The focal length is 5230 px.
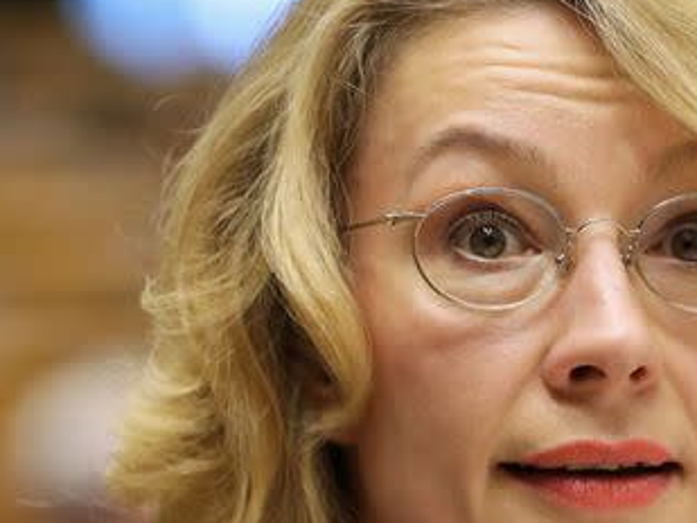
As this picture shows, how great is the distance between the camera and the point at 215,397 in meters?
2.14

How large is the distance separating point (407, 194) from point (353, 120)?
0.08 m

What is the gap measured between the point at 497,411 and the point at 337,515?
16 cm

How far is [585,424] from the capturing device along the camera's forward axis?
202cm

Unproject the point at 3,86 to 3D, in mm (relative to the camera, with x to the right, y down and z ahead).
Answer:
(-907, -460, 13809)

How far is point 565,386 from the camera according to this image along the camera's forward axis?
202 centimetres

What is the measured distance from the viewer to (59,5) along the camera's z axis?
55.3 ft

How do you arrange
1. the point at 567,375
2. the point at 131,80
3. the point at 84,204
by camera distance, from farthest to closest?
the point at 131,80, the point at 84,204, the point at 567,375

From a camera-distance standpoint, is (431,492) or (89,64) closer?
(431,492)

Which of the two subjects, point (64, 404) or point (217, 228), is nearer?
point (217, 228)

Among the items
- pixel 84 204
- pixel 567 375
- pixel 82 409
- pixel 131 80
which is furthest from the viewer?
pixel 131 80

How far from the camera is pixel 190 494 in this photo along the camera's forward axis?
2164mm

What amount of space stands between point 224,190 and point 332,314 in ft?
0.57

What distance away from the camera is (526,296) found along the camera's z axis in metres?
2.04

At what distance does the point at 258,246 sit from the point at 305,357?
0.05 m

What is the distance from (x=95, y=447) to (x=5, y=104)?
6031 millimetres

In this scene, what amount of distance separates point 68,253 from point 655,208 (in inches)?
329

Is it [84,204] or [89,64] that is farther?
[89,64]

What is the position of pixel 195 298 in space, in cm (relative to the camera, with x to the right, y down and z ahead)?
(-6, 2, 215)

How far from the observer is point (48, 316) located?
9.32m

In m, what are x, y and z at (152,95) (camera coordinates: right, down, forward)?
(-0.49, -0.41, 13.04)

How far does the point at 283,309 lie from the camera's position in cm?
214

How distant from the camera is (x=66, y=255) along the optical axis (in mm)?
10340
